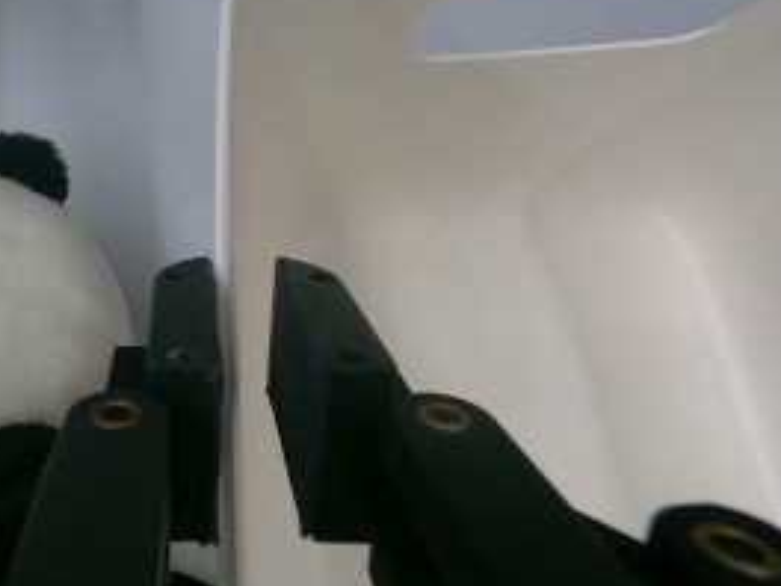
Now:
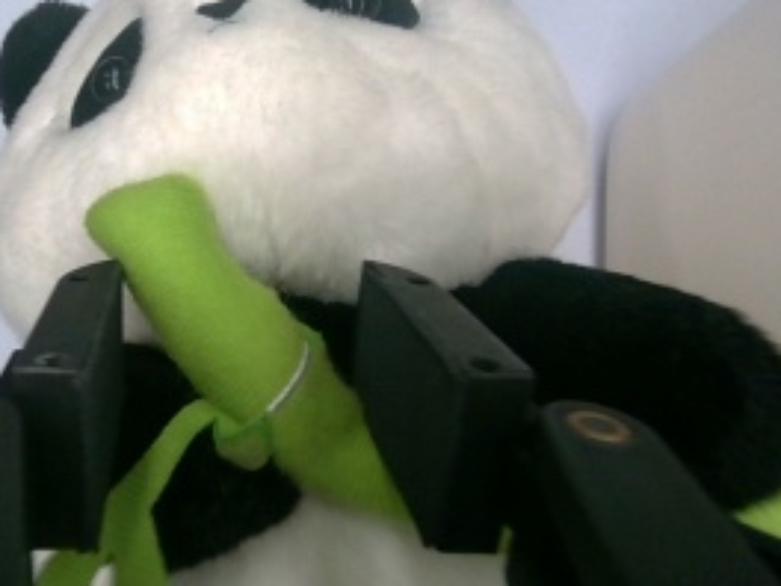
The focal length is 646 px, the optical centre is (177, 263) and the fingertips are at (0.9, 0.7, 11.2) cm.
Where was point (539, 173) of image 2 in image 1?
out of view
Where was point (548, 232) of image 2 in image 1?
[31, 396]
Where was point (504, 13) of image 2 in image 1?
[2, 227]
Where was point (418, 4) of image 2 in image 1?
out of view
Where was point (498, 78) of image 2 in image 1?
out of view
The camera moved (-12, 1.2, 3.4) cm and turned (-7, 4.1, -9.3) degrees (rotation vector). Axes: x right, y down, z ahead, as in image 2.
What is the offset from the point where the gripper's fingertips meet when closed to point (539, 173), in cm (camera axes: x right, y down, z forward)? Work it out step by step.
In image 1: out of view, so can't triangulate
Depth ≈ 12.2 cm
Right of the camera = (x − centre x) × depth / focal length = (539 − 177) × 12.2 / 646 = 6.8 cm
Down from the camera = (y − centre y) × depth / focal length = (173 − 263) × 12.2 / 646 = -1.7 cm
Offset = (right, down, depth) − fingertips = (6.8, -1.7, 12.2) − (0.9, 0.7, 11.2) = (5.9, -2.4, 1.0) cm
If I closed now, would that point be between the fingertips? no
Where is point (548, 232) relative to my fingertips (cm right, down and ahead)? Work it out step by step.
In image 1: (31, 396)
Lens distortion: small
Corrected for the turn = (31, 396) rotated by (7, -4.1, 9.3) degrees = (-29, 288)
Parallax in x = -29 − 548 = -577 px
Pixels from centre = -29 − 177 = -206 px
Depth = (focal length × move right − pixels from centre × move ahead) / parallax = (646 × (-12) − (-206) × 3.4) / (-577) = (-7752 − (-700.4)) / (-577) = -7051.6 / (-577) = 12.2 cm
Right of the camera = (x − centre x) × depth / focal length = (548 − 177) × 12.2 / 646 = 7.0 cm
Down from the camera = (y − centre y) × depth / focal length = (232 − 263) × 12.2 / 646 = -0.6 cm
Offset = (right, down, depth) − fingertips = (7.0, -0.6, 12.2) − (0.9, 0.7, 11.2) = (6.1, -1.3, 1.0) cm
If I closed now, would that point be between the fingertips? no
